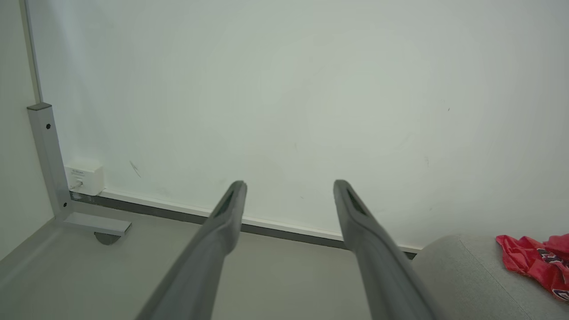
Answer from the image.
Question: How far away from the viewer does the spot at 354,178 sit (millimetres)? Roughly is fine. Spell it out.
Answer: Six hundred ninety-five millimetres

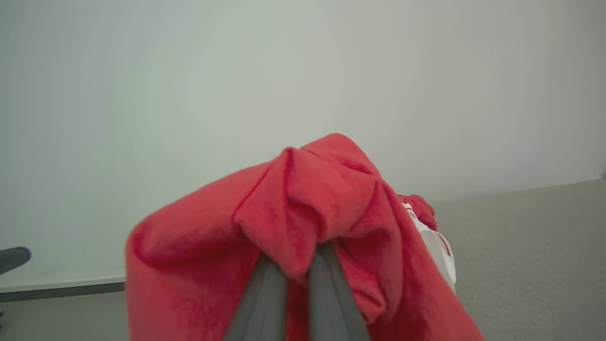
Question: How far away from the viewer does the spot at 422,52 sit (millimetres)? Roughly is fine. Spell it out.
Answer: Six hundred thirty-four millimetres

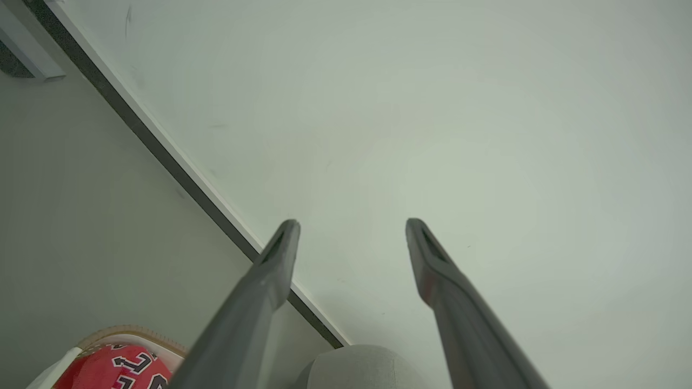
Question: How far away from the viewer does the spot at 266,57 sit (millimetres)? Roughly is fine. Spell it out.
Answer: Five hundred thirty millimetres

